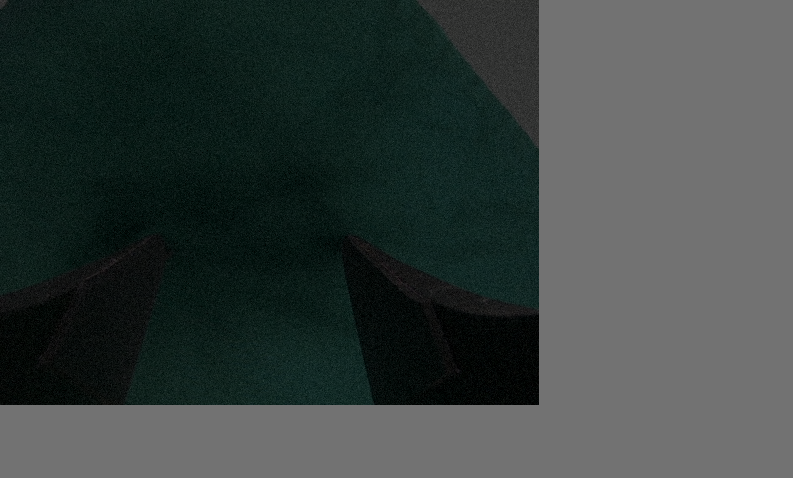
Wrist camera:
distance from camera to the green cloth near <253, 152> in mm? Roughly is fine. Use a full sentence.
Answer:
Relative to the camera, the green cloth near <253, 152> sits at a depth of 149 mm.
